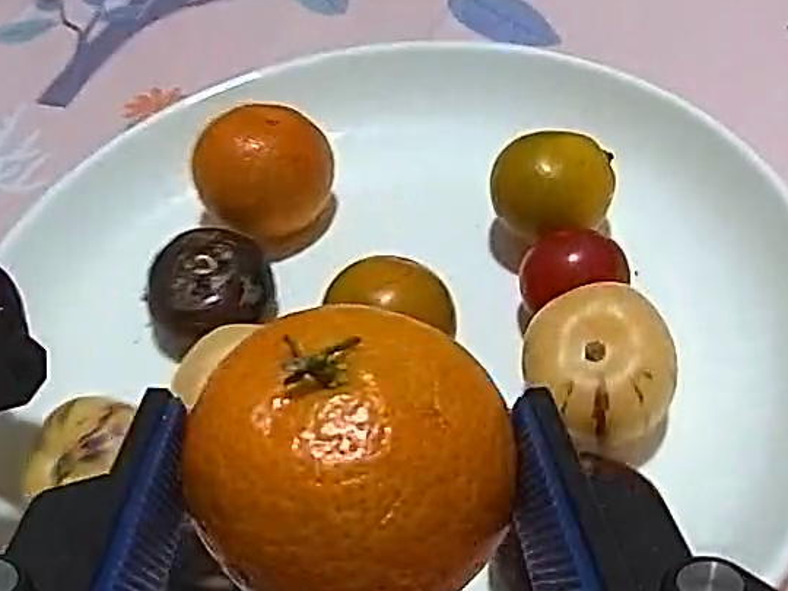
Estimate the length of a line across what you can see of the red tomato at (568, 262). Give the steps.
Real size: about 3.0 cm
Edge pixels: (519, 279), (619, 246)
Size in the image = sqrt((619 - 519)^2 + (279 - 246)^2) = 105 px
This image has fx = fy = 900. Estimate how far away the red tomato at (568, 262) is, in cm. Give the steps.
Depth = focal length * real size / size in the image = 900 * 3.0 / 105 = 25.7 cm
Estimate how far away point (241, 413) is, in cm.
10.7
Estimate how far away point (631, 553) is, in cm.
8.3
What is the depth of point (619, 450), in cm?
20.9
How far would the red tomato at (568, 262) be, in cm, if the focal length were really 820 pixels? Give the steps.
Depth = focal length * real size / size in the image = 820 * 3.0 / 105 = 23.4 cm
